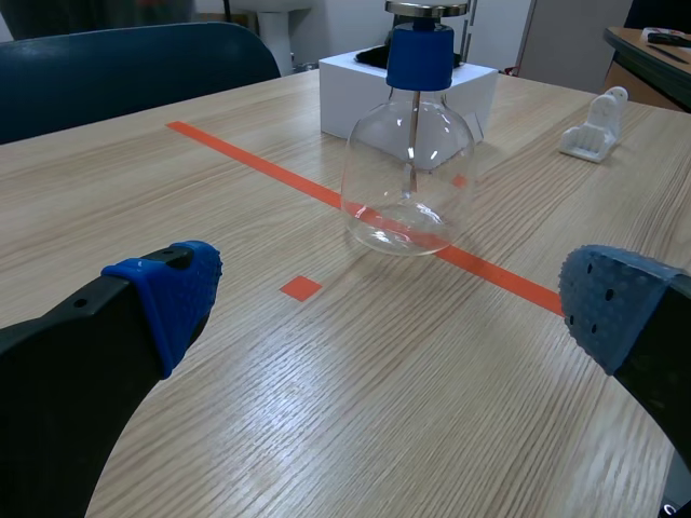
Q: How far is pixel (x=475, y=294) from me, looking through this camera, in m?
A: 0.274m
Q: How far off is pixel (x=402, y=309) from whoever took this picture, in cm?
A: 26.1cm
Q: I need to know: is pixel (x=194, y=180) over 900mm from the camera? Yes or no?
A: No
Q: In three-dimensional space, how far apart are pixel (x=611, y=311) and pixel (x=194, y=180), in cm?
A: 36.4cm
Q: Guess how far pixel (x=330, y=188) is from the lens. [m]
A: 0.382m
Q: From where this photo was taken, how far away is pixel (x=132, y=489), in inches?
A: 6.7in
